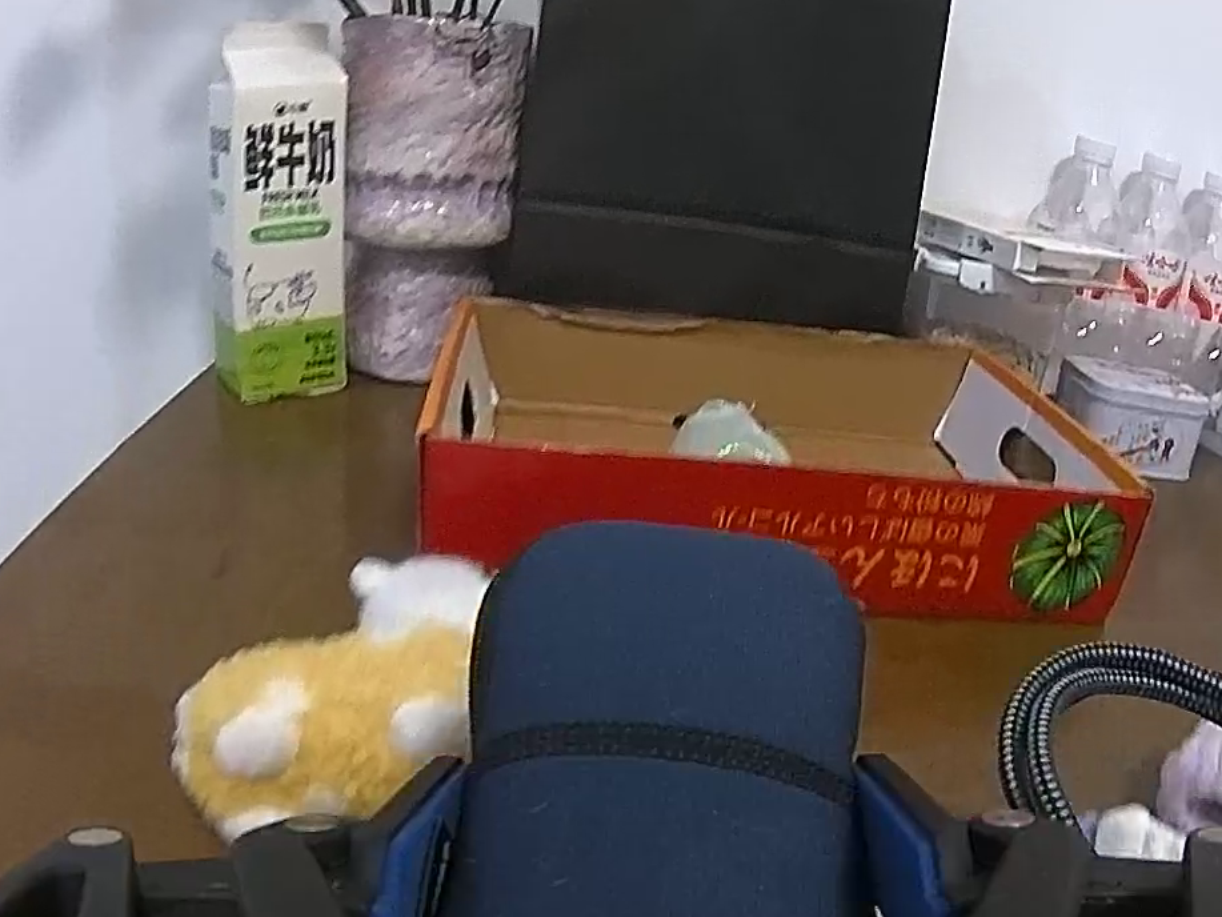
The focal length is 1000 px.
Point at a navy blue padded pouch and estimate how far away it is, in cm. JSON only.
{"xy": [661, 709], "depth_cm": 14.1}
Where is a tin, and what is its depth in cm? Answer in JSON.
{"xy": [1134, 416], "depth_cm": 64.1}
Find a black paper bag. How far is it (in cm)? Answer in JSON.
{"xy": [734, 109], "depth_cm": 57.8}
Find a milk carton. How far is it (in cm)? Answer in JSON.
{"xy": [277, 216], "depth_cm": 54.3}
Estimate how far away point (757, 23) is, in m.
0.554
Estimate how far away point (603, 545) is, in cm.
17.5
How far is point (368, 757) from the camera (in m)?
0.258
